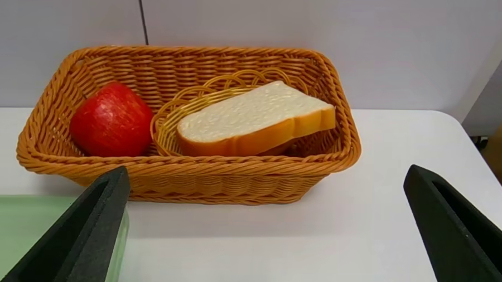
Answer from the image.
**Question:** Along its longest axis, how long is the orange basket?
**Answer:** 11.7 inches

**Question:** What's the z-distance of the small yellow wicker dish from the camera?
**Answer:** 15.4 inches

